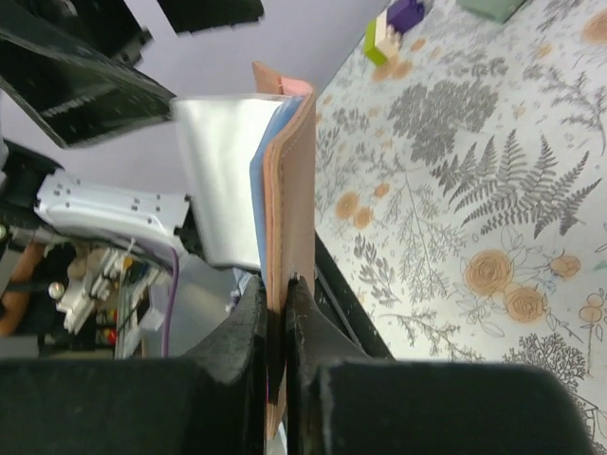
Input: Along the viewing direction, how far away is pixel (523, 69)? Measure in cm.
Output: 41.1 centimeters
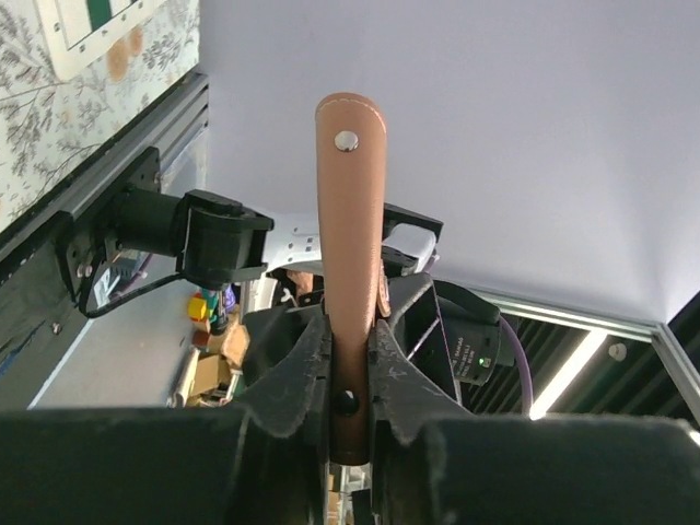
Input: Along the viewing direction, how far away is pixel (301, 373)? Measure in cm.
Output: 9.5 centimeters
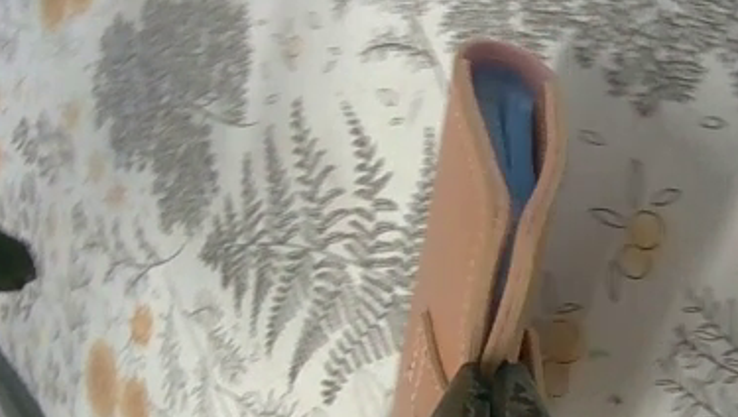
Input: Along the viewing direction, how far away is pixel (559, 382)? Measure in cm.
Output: 20.6 centimeters
